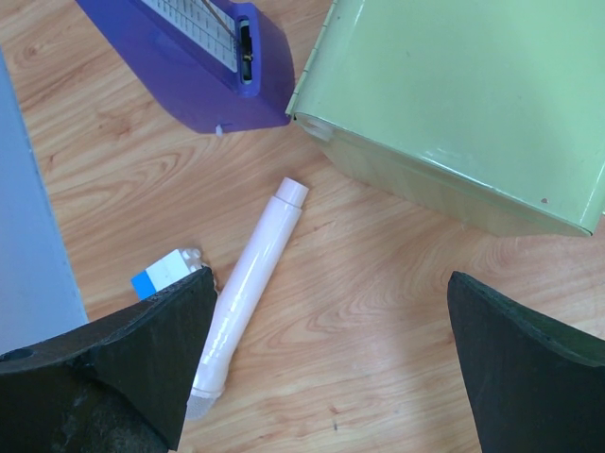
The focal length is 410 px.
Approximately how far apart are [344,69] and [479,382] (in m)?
0.137

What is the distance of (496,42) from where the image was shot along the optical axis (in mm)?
172

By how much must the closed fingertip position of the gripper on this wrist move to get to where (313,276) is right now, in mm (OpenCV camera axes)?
(0, 28, 233)

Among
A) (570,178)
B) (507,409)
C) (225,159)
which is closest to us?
(507,409)

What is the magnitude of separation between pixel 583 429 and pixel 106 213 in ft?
1.493

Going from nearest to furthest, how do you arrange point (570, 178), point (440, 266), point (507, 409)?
point (507, 409)
point (570, 178)
point (440, 266)

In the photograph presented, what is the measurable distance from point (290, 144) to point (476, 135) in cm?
23.9

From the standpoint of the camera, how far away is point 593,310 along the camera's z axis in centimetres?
31.9

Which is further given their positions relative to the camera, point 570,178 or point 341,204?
point 341,204

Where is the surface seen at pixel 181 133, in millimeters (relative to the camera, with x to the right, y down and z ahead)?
(-122, -94, 423)

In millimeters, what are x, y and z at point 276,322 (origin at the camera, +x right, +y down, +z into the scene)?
(-24, 91, 390)

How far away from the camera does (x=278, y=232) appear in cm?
36.7

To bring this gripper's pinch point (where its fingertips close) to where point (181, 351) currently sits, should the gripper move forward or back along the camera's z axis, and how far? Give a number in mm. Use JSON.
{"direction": "back", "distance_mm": 31}

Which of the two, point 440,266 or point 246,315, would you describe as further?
point 246,315

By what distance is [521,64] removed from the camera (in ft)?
0.558

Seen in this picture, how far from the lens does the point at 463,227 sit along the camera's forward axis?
34.9 centimetres

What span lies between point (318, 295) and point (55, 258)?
0.297 m

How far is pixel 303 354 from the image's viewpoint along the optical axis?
0.382m

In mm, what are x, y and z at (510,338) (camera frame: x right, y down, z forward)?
(50, 27, 93)

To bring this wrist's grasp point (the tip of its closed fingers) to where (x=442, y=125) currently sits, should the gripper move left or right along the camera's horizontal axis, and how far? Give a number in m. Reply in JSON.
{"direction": "right", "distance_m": 0.051}

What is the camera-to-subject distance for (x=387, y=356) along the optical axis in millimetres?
362

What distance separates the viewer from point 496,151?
17.1 cm

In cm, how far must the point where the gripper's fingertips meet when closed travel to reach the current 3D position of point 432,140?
7.7

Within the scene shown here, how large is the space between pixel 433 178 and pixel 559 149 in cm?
5.5

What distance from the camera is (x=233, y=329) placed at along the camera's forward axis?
0.372 metres

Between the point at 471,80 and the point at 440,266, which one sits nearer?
the point at 471,80

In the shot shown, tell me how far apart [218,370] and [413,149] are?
0.282m
